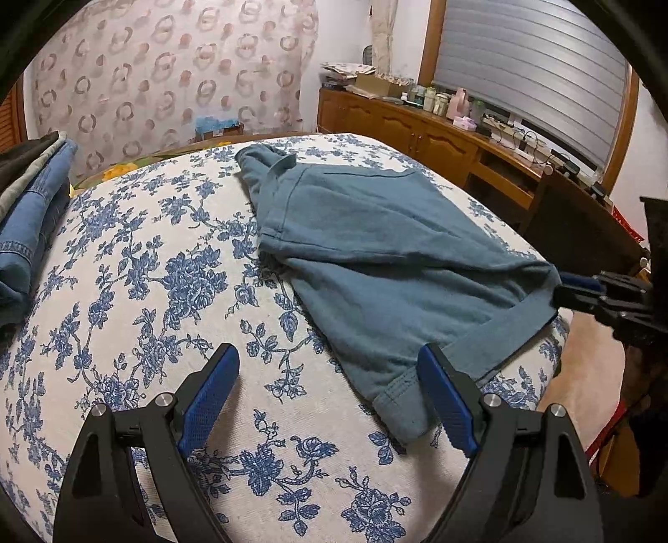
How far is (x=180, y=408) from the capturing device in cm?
6.4

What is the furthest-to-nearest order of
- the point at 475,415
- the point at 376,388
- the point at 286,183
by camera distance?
the point at 286,183
the point at 376,388
the point at 475,415

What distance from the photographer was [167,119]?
136.7cm

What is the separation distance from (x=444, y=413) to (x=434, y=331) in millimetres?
65

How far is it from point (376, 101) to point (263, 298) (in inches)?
73.68

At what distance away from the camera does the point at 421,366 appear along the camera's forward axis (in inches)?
4.34

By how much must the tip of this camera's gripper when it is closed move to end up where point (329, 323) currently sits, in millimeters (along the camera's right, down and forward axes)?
(1, -11, 11)

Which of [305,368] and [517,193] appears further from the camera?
[517,193]

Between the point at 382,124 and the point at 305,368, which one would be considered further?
the point at 382,124

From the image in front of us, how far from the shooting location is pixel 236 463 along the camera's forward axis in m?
0.090

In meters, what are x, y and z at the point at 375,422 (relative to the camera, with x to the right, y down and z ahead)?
(0.024, 0.070, 0.113)

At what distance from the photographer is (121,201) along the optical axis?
0.223 metres

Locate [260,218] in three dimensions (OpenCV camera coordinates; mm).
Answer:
(-50, -46, 185)

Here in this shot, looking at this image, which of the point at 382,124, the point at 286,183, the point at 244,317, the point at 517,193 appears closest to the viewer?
the point at 244,317

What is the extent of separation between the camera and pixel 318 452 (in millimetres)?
100

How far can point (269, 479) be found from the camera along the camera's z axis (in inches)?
3.43

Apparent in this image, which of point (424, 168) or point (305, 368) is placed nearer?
point (305, 368)

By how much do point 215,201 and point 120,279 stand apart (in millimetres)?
120

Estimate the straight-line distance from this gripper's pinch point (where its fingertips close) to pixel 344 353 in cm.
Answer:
1.0

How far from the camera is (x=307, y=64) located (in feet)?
5.350

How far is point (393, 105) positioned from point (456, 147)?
0.593 metres

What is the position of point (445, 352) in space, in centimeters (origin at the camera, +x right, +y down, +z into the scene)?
(6.6, 4.0, 12.8)

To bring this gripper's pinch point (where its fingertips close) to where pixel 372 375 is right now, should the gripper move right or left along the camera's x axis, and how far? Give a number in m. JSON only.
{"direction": "right", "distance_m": 0.023}

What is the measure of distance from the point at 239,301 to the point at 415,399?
0.115 metres

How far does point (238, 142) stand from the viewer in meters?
1.175

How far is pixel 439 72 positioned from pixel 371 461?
2.296m

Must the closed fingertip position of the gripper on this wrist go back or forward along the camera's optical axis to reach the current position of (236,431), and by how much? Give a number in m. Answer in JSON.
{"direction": "back", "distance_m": 0.029}
